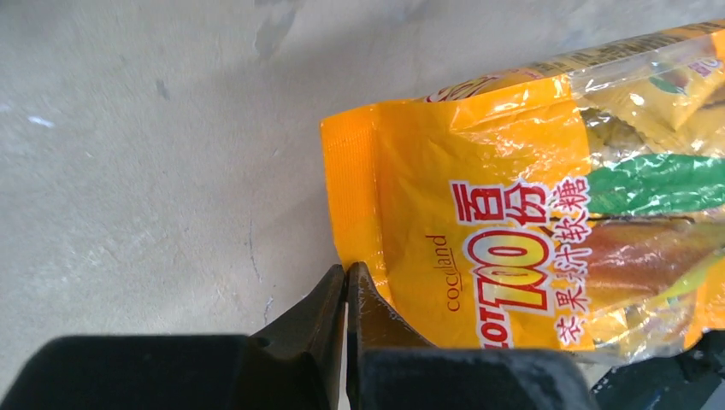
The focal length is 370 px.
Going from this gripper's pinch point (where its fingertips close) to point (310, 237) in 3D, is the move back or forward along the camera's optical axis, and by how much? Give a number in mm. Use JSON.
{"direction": "forward", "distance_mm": 68}

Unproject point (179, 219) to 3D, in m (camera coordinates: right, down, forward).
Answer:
(-0.097, 0.006, 0.189)

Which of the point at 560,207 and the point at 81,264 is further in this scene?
the point at 81,264

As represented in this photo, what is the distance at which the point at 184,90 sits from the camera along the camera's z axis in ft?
0.605

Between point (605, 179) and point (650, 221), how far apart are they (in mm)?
23

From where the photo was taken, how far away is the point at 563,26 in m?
0.273

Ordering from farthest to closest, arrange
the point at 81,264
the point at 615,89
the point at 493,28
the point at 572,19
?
1. the point at 572,19
2. the point at 493,28
3. the point at 81,264
4. the point at 615,89

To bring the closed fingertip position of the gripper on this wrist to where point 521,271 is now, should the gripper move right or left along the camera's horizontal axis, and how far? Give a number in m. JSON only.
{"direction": "right", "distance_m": 0.058}

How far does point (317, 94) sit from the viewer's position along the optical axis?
8.25 inches

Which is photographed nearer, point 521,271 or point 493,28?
point 521,271

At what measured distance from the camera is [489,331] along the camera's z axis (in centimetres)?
12.9

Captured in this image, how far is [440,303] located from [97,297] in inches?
6.54

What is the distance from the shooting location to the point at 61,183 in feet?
0.555

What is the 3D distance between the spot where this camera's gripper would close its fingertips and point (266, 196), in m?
0.081

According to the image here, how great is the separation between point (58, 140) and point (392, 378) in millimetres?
204

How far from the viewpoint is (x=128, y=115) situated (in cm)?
17.6

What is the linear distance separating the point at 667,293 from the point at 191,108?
216mm

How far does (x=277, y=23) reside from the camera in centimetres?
19.8

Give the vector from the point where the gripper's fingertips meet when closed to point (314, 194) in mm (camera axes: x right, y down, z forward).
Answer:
(-24, -33, 66)

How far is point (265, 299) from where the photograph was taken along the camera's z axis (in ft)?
0.686

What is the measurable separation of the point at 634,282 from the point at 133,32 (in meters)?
0.234

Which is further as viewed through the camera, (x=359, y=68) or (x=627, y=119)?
(x=359, y=68)

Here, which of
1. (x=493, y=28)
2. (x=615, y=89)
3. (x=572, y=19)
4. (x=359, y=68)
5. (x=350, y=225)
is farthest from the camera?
(x=572, y=19)

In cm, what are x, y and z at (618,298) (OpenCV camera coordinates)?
(8.3, 3.0, 12.0)

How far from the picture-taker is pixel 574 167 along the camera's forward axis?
4.24 inches

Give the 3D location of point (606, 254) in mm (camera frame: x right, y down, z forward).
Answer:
(77, 15, 117)

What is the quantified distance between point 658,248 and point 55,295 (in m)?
0.250
